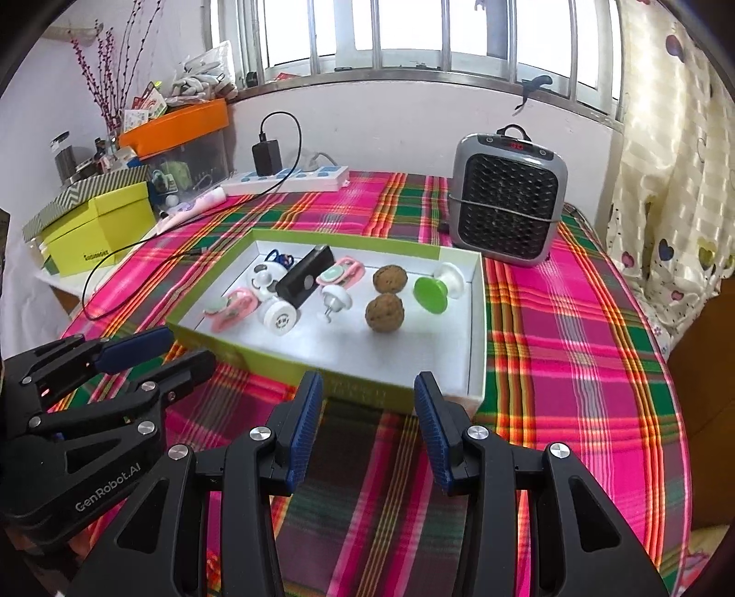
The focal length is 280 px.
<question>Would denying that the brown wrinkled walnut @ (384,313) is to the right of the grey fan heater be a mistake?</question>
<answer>no</answer>
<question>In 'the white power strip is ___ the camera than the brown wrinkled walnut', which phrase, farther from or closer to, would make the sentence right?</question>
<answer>farther from</answer>
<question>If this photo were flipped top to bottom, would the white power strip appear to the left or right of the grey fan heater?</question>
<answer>left</answer>
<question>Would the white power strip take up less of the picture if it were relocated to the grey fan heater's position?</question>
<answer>no</answer>
